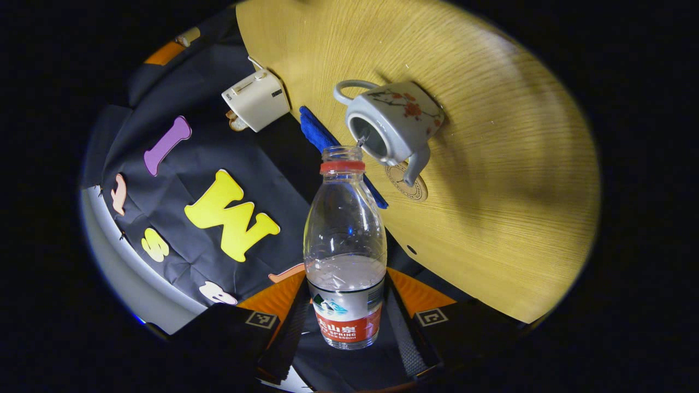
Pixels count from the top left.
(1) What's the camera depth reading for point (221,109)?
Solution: 440 mm
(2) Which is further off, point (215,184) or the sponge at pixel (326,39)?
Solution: not found
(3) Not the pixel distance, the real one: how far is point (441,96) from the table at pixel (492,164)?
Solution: 93 mm
